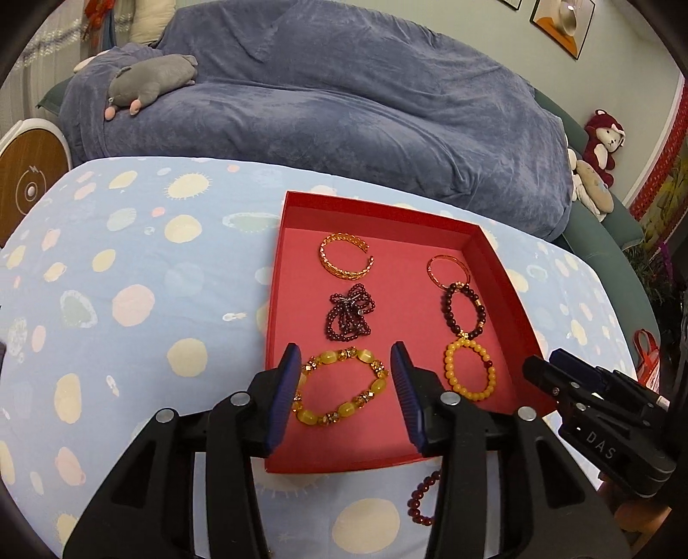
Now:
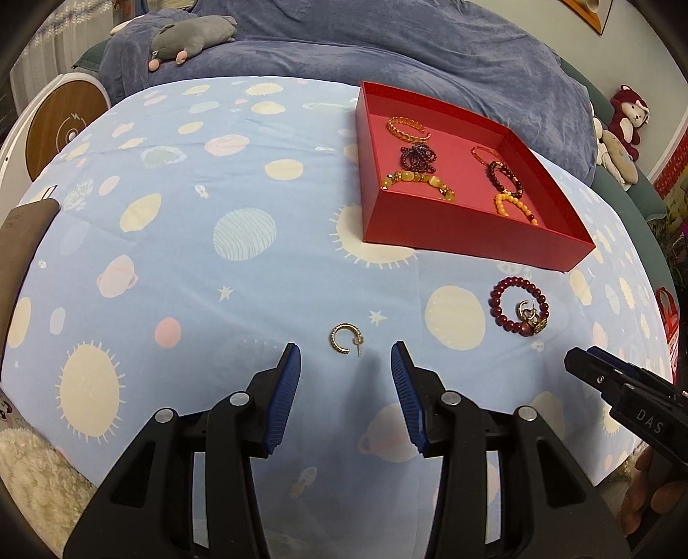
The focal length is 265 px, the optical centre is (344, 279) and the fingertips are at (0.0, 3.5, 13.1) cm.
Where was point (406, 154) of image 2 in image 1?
[333, 313]
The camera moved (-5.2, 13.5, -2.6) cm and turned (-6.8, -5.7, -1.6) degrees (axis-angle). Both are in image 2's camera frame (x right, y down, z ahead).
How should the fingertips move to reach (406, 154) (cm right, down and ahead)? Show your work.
Same point in image 1: (333, 313)
Lens distortion: too large to triangulate
Estimated depth: about 25.1 cm
Right of the camera: about 6.5 cm
Down from the camera: about -13.2 cm
Offset = (right, down, depth) - fingertips = (6.5, -13.2, 25.1) - (0.0, 3.5, 13.1) = (6.5, -16.7, 12.0) cm
Between the fingers? no
